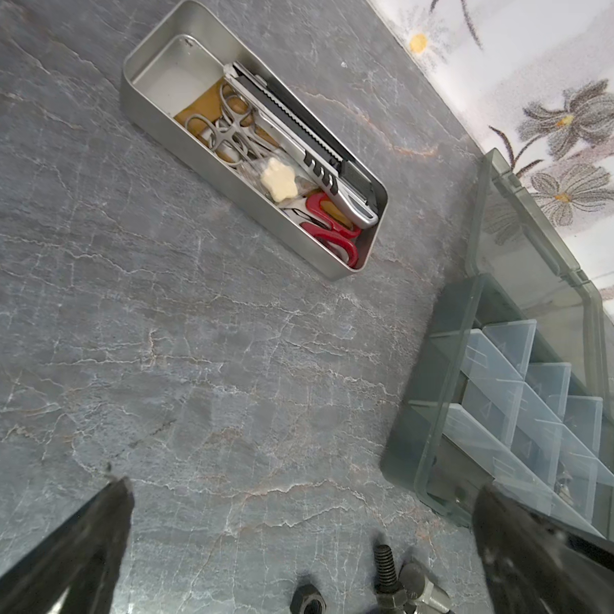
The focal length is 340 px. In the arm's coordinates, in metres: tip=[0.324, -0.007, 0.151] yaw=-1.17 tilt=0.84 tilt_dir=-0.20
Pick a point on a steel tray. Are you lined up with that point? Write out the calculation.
Steel tray: pixel (219, 183)
Spot straight below the gripper: (180, 432)
Error right in the image ~ 0.015 m
Error up in the image ~ 0.152 m
Image right, in the arm's axes = (cos(yaw), sin(yaw)) = (cos(-1.17), sin(-1.17)) = (0.390, -0.921)
Image up, in the arm's axes = (-sin(yaw), cos(yaw)) = (0.921, 0.390)
Move = error right * image right + error up * image up = 0.015 * (0.390, -0.921) + 0.152 * (0.921, 0.390) = (0.146, 0.045) m
Target = tip + move = (0.324, -0.007) + (0.146, 0.045) = (0.470, 0.038) m
Length of the move = sqrt(0.146**2 + 0.045**2) = 0.153 m
Lined up (within 0.02 m)? 0.153 >= 0.02, so no
